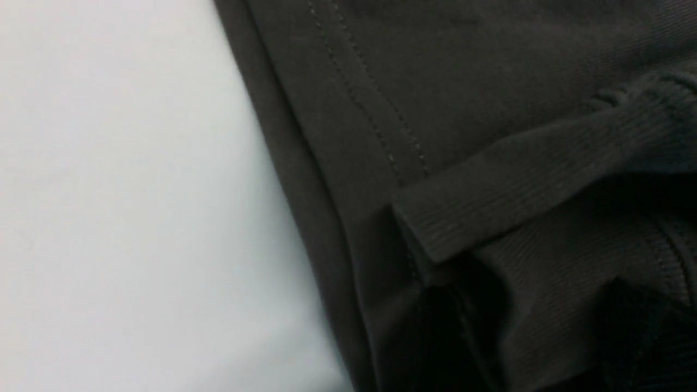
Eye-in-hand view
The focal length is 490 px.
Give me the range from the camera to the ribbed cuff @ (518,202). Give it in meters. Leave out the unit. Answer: 0.113
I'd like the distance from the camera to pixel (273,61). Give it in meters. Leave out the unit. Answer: 0.140
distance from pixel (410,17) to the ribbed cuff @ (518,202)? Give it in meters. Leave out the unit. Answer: 0.065
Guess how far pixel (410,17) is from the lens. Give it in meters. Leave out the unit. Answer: 0.144
